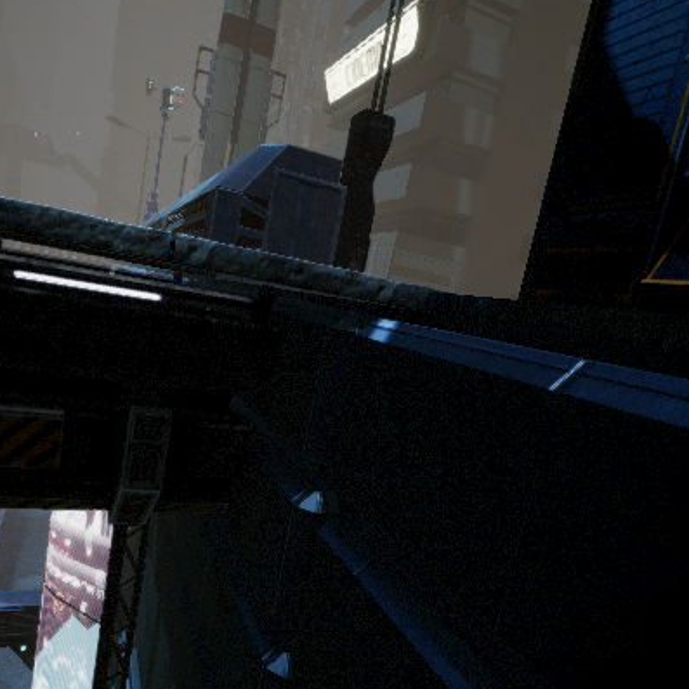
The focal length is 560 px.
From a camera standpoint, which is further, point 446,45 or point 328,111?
point 328,111

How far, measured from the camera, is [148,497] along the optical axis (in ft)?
10.7

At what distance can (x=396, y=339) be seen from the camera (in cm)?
224

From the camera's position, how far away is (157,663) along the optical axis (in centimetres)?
656

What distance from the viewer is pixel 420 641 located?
1.80 meters

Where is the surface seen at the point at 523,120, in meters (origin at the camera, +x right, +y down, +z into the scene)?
(8.19, -10.34, 28.03)

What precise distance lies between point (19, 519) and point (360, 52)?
94.4 ft

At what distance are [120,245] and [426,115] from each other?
2588 centimetres

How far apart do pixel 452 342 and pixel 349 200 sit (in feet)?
26.2

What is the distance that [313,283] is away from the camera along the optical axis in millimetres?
2535

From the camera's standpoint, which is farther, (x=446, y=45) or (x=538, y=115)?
(x=538, y=115)

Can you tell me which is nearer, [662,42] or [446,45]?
[662,42]

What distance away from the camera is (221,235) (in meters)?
8.13

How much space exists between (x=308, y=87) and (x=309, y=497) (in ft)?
176

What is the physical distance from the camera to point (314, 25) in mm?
50327

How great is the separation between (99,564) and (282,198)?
7.16m

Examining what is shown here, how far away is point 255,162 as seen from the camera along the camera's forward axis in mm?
8447

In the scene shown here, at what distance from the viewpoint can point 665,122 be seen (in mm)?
1845

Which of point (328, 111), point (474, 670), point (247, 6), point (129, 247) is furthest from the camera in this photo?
point (328, 111)

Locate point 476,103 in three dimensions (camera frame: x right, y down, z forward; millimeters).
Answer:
(5887, -10957, 27412)

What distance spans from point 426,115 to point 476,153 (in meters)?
3.45

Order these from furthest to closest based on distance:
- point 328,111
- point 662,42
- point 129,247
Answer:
point 328,111, point 129,247, point 662,42

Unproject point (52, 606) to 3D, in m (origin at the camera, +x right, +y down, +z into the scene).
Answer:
(-6.01, 5.39, 10.47)
